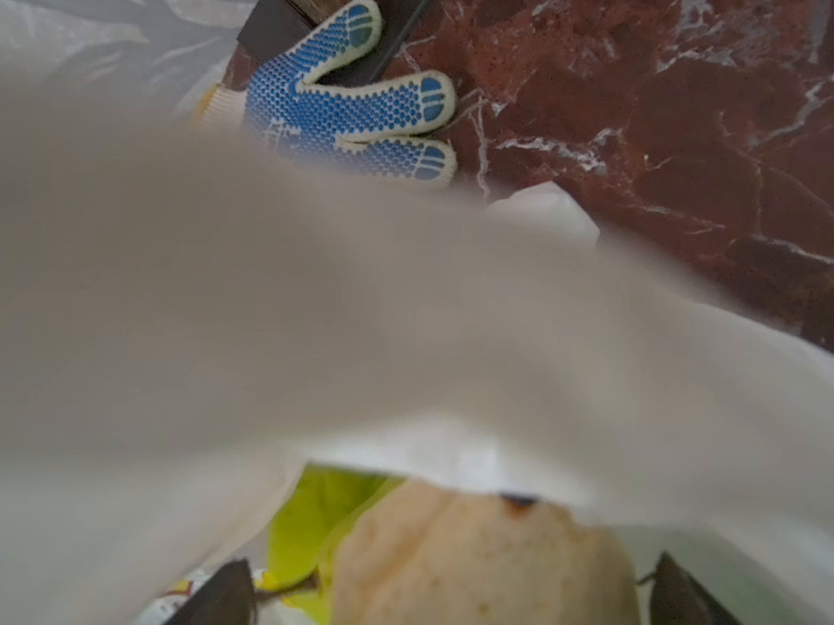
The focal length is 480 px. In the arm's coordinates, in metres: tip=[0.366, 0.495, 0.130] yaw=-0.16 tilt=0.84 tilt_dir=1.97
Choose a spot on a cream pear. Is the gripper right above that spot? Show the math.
Cream pear: pixel (481, 619)
Going straight down, the gripper lands at: (449, 583)
Offset right in the picture: about 0.007 m
Offset up in the picture: about -0.005 m
Picture right, in the arm's axes = (cos(yaw), sin(yaw)) = (cos(-0.16), sin(-0.16)) = (0.987, -0.159)
Picture up, in the arm's axes = (-sin(yaw), cos(yaw)) = (0.159, 0.987)
Move = offset right * picture right + offset up * picture up = 0.007 * (0.987, -0.159) + (-0.005) * (0.159, 0.987) = (0.006, -0.006) m
New position = tip + move = (0.366, 0.495) + (0.006, -0.006) = (0.372, 0.489) m
Length of the move = sqrt(0.006^2 + (-0.006)^2) = 0.008 m
Lined up (within 0.02 m)? 0.008 < 0.02, so yes
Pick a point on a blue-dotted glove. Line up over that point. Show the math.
Blue-dotted glove: pixel (340, 100)
Going straight down, the gripper lands at: (449, 583)
Offset right in the picture: about -0.130 m
Offset up in the picture: about 0.201 m
Picture right, in the arm's axes = (cos(yaw), sin(yaw)) = (cos(-0.16), sin(-0.16)) = (0.987, -0.159)
Picture up, in the arm's axes = (-sin(yaw), cos(yaw)) = (0.159, 0.987)
Move = offset right * picture right + offset up * picture up = -0.130 * (0.987, -0.159) + 0.201 * (0.159, 0.987) = (-0.096, 0.219) m
New position = tip + move = (0.366, 0.495) + (-0.096, 0.219) = (0.270, 0.714) m
Length of the move = sqrt((-0.096)^2 + 0.219^2) = 0.239 m
Lined up before the move (within 0.02 m)? 0.239 >= 0.02, so no
